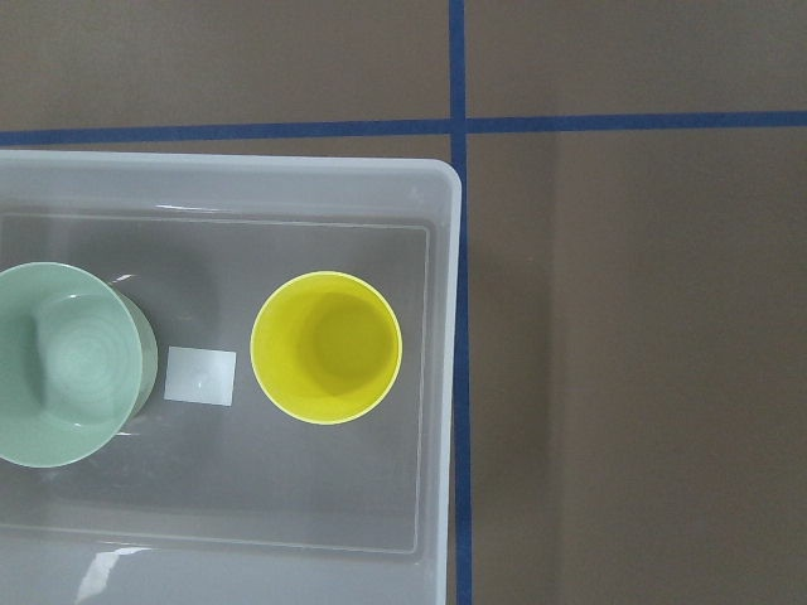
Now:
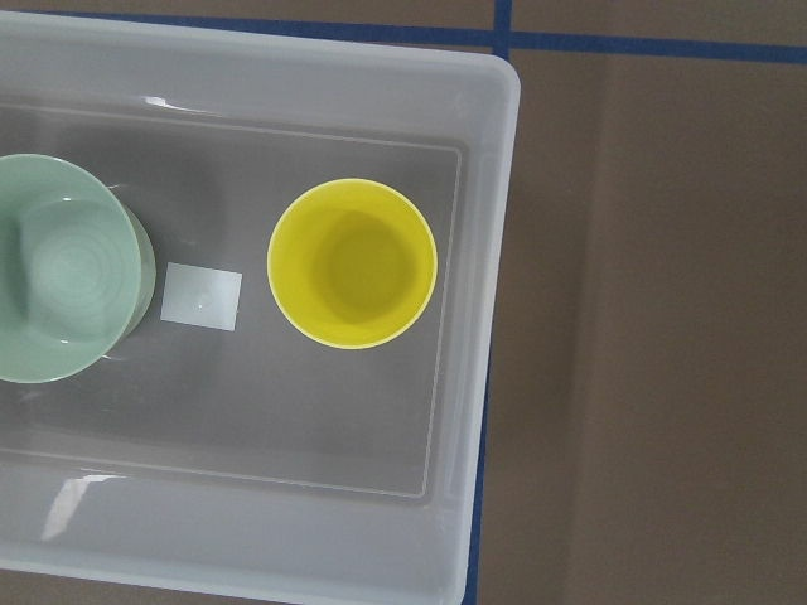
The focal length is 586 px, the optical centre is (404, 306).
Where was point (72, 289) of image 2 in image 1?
[84, 376]
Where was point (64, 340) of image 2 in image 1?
[78, 424]
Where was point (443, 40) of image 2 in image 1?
[405, 131]
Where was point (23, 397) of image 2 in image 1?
[43, 478]
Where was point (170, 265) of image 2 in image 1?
[171, 348]
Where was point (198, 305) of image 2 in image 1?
[198, 384]
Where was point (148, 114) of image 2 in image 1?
[146, 214]
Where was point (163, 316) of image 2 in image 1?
[166, 396]
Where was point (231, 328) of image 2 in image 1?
[229, 403]
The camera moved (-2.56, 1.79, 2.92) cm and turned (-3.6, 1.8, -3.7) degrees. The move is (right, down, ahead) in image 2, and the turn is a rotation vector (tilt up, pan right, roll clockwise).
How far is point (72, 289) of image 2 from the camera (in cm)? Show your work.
Match in image 1: (84, 376)
Lens distortion: small
Corrected for the turn = (84, 376) rotated by (3.6, -1.8, 3.7) degrees = (58, 318)
Parallax in y = 318 - 289 = 29 px
Pixels from centre = 318 - 306 = 12 px
Depth = (focal length * move down - pixels from centre * move ahead) / parallax = (586 * 1.79 - 12 * 2.92) / 29 = (1048.94 - 35.04) / 29 = 1013.9 / 29 = 35.0 cm
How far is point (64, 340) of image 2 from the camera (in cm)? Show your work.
Match in image 1: (78, 424)
Lens distortion: small
Corrected for the turn = (78, 424) rotated by (3.6, -1.8, 3.7) degrees = (51, 366)
Parallax in y = 366 - 340 = 26 px
Pixels from centre = 366 - 306 = 60 px
Depth = (focal length * move down - pixels from centre * move ahead) / parallax = (586 * 1.79 - 60 * 2.92) / 26 = (1048.94 - 175.2) / 26 = 873.74 / 26 = 33.6 cm
